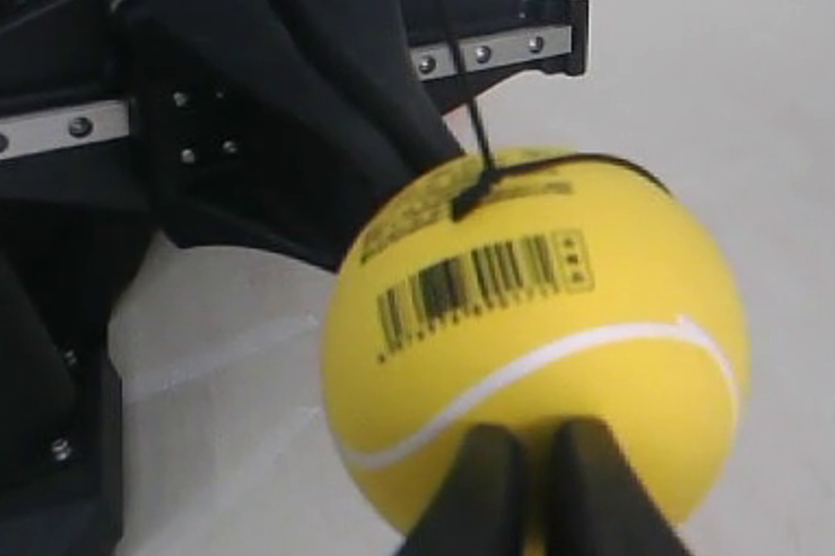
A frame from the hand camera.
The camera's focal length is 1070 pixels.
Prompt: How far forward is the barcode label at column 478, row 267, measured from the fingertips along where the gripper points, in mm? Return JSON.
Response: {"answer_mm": 9}

